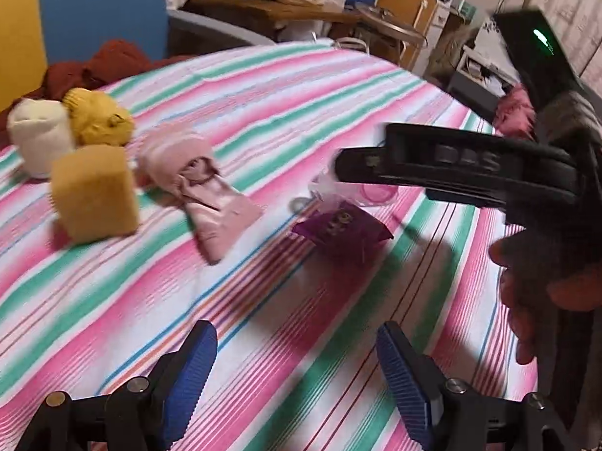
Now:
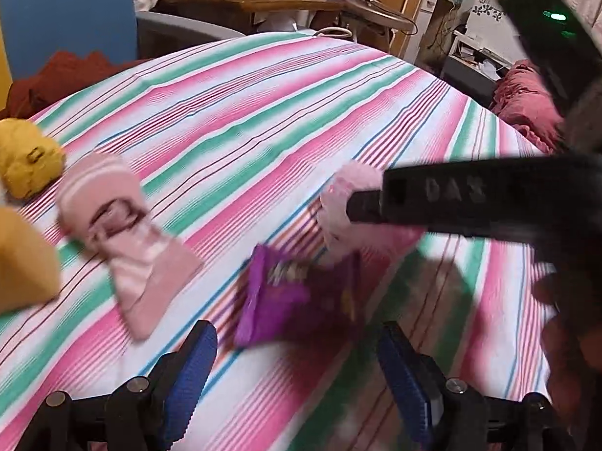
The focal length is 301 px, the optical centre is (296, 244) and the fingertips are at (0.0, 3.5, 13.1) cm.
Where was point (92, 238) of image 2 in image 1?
[177, 185]
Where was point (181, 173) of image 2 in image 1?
[237, 149]
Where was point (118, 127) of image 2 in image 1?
[177, 109]
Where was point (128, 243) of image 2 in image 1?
[205, 193]
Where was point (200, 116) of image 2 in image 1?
[248, 108]
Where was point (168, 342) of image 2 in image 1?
[234, 267]
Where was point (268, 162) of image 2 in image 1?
[305, 148]
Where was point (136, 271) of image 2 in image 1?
[212, 212]
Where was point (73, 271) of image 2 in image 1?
[150, 213]
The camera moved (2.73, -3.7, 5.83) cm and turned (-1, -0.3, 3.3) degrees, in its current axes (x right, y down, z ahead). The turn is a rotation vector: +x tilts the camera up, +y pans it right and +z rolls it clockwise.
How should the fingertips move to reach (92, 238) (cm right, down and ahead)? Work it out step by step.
In image 1: (177, 185)
Lens distortion: too large to triangulate
Depth by eye ~ 13.8 cm
Right of the camera ~ -11.2 cm
Down from the camera ~ -0.4 cm
Offset = (right, down, depth) - fingertips = (-11.2, -0.4, 13.8) - (0.0, 3.5, 13.1) = (-11.2, -3.9, 0.7) cm
Is that point where the fingertips would close? no
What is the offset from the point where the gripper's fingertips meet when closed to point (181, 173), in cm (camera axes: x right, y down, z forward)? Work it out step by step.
In image 1: (237, 149)
Lens distortion: too large to triangulate
Depth by eye ~ 20.6 cm
Right of the camera ~ -8.5 cm
Down from the camera ~ -5.3 cm
Offset = (right, down, depth) - fingertips = (-8.5, -5.3, 20.6) - (0.0, 3.5, 13.1) = (-8.5, -8.8, 7.5) cm
Is that point where the fingertips would close? no
